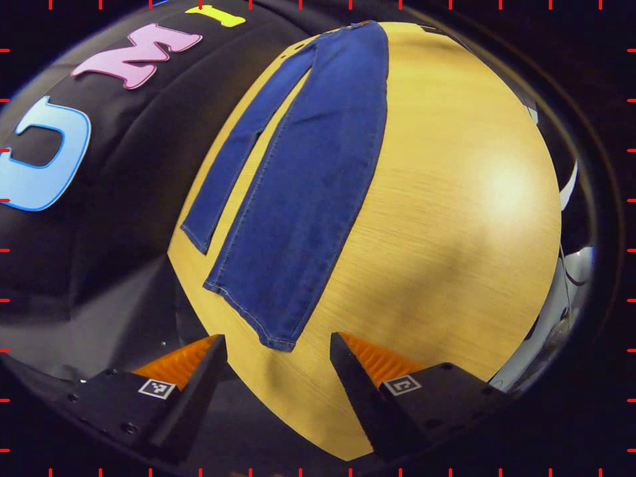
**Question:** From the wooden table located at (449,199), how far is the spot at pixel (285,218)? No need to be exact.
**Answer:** 17 cm.

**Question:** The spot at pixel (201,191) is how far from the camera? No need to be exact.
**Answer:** 44 cm.

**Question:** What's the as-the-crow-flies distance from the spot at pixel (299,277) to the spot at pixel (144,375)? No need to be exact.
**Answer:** 17 cm.

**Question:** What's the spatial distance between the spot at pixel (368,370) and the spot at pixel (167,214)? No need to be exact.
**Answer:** 63 cm.

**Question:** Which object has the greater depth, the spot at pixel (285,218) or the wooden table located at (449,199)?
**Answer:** The spot at pixel (285,218).

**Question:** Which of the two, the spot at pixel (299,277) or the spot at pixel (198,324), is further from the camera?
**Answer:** The spot at pixel (198,324).

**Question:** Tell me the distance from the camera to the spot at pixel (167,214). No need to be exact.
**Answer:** 49 cm.

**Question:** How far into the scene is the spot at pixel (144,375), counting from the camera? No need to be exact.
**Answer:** 6 cm.

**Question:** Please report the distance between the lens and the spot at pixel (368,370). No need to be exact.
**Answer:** 9 cm.

